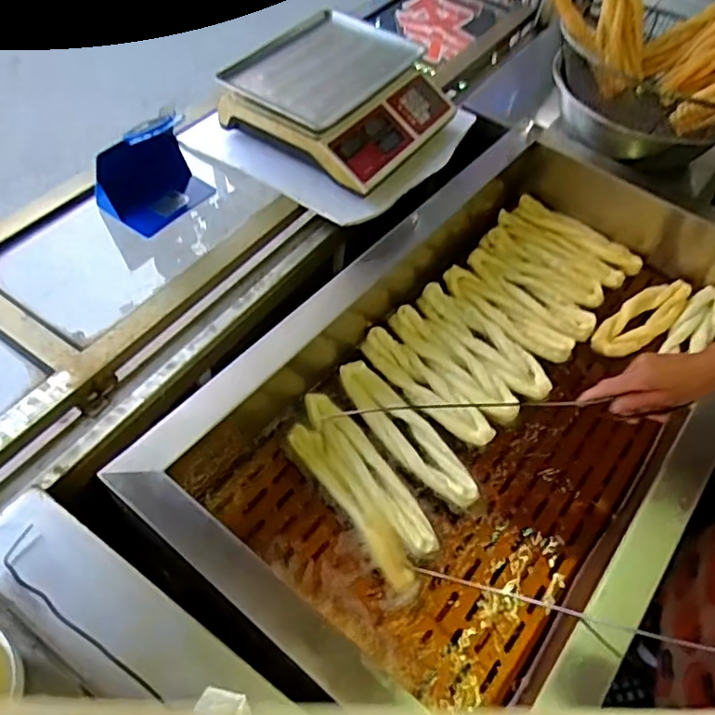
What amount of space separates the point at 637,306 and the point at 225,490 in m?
0.77

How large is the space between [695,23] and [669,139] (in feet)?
0.99

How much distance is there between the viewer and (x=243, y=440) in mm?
863

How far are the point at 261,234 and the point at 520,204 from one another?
513 mm

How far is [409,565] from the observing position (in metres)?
0.77

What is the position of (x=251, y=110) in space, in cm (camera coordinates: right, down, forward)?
(-17.7, -41.0, 100.2)

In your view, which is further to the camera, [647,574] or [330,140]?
[330,140]

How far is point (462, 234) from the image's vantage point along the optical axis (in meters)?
1.11

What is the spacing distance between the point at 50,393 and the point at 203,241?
0.44m

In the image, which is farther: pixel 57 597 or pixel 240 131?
pixel 240 131

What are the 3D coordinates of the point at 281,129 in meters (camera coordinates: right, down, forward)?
(-0.126, -0.379, 1.000)

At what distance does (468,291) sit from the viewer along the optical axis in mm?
1042

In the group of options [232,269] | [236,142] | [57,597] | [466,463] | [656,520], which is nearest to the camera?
[57,597]

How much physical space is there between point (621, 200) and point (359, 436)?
0.69 meters

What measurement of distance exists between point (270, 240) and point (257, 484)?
1.334ft

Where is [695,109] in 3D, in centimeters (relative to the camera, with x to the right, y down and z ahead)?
(54.9, -40.2, 98.4)

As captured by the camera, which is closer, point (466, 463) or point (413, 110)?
point (466, 463)

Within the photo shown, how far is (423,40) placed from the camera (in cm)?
174.0

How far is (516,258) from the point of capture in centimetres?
109.2

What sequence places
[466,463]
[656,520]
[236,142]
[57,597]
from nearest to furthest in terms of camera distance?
[57,597]
[656,520]
[466,463]
[236,142]

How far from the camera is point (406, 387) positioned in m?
0.92

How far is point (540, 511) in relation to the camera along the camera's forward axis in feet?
2.82

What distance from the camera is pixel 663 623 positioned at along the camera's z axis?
2.900 ft
